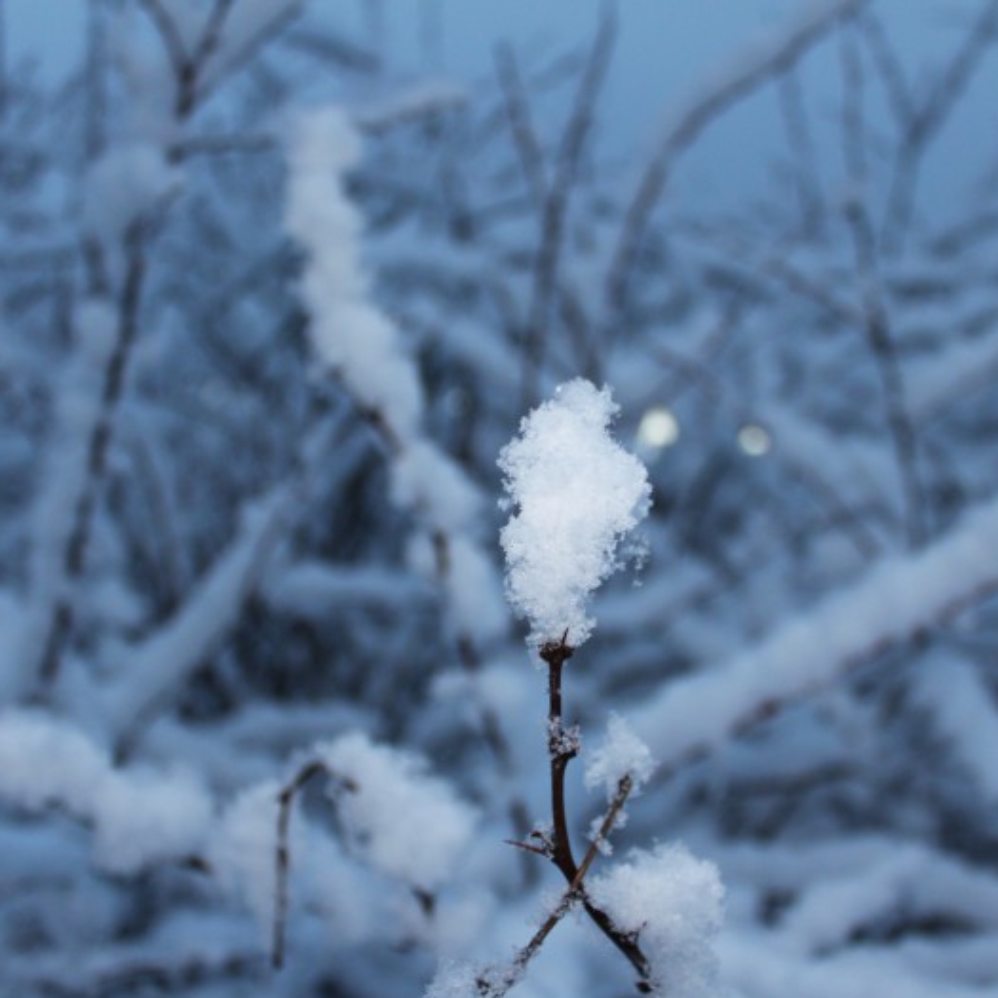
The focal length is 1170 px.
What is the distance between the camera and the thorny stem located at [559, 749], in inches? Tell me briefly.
It's about 6.4 inches away.
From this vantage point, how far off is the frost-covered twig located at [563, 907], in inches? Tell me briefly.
Around 6.8 inches.
